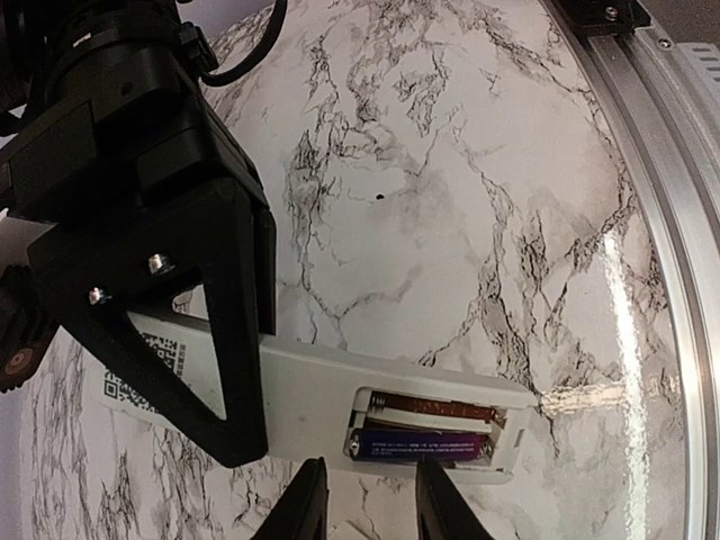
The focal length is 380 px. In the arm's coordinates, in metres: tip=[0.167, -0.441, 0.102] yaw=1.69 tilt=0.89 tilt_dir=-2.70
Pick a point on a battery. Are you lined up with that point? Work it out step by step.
Battery: pixel (371, 444)
Where the gripper would land if lowered vertically: (390, 469)
Error right in the image ≈ -0.004 m
Error up in the image ≈ 0.009 m
Image right, in the arm's axes = (cos(yaw), sin(yaw)) = (cos(1.69), sin(1.69)) = (-0.119, 0.993)
Image up, in the arm's axes = (-sin(yaw), cos(yaw)) = (-0.993, -0.119)
Move = error right × image right + error up × image up = -0.004 × (-0.119, 0.993) + 0.009 × (-0.993, -0.119) = (-0.008, -0.005) m
New position = tip + move = (0.167, -0.441) + (-0.008, -0.005) = (0.159, -0.446) m
Length of the move = √((-0.008)² + (-0.005)²) = 0.009 m
Lined up (within 0.02 m)? 0.009 < 0.02, so yes
